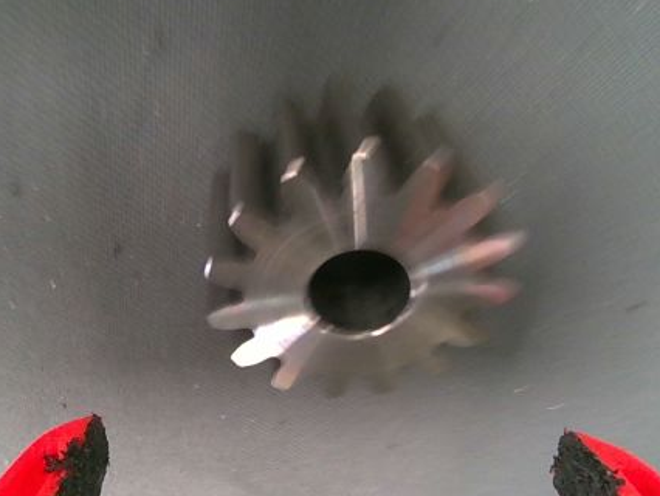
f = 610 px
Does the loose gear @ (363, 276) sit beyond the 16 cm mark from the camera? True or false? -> False.
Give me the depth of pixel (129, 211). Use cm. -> 9.8 cm.
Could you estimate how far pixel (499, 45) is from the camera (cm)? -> 9.2 cm.
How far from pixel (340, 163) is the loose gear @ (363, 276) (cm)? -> 1.9 cm.
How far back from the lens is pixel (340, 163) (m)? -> 0.094 m.
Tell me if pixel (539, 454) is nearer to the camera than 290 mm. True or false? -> True.
